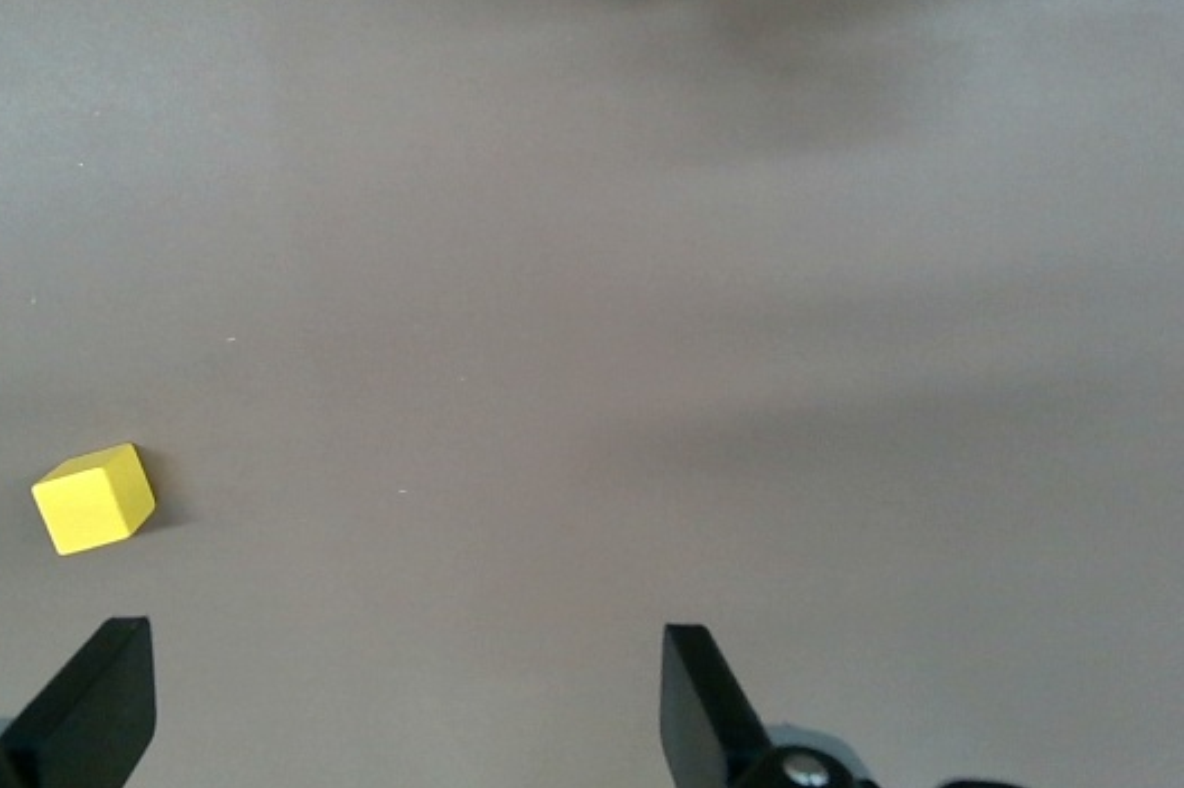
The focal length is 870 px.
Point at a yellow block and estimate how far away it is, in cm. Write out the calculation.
Position in the image: (97, 495)
Opposite edges: (43, 519), (147, 479)
Span in the image = sqrt((147 - 43)^2 + (519 - 479)^2) = 111 px
True span ≈ 6.7 cm
Depth = focal length * true span / span in the image = 870 * 6.7 / 111 = 52.5 cm
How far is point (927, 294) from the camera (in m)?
0.55
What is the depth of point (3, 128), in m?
0.54
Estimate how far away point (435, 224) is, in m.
0.55
